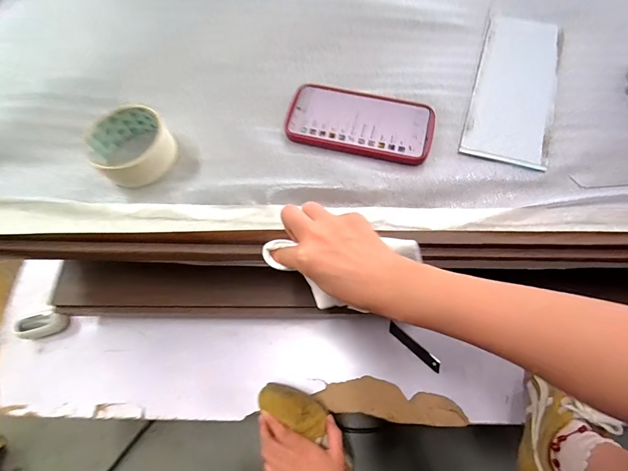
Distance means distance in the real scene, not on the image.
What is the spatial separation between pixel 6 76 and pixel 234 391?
1.711 ft

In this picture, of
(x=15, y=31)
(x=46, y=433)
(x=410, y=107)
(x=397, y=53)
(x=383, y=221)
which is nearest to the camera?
(x=383, y=221)

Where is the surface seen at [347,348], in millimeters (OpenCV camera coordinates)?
(55, 182, 570)

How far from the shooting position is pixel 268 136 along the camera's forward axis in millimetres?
420

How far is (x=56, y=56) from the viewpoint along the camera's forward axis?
493mm

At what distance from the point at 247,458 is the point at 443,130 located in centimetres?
63.6

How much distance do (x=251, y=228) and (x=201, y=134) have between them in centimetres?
14.5

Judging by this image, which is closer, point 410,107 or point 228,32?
point 410,107

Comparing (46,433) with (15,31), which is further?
(46,433)

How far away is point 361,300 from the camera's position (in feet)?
0.98

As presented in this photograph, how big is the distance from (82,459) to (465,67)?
0.95 meters

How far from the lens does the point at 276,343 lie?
1.865 feet

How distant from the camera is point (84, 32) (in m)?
0.52

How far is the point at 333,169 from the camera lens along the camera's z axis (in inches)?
15.41

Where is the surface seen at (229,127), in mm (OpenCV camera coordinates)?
(-101, -131, 435)

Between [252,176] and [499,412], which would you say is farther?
[499,412]

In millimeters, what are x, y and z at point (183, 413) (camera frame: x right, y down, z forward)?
(-197, 270, 547)

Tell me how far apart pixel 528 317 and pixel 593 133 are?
296mm

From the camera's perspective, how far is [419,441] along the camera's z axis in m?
0.64

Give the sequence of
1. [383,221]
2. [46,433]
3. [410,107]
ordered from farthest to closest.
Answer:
1. [46,433]
2. [410,107]
3. [383,221]

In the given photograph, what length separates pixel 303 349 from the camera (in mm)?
567

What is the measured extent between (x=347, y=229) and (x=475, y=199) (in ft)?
0.53

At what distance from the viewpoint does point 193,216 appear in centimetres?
38.9
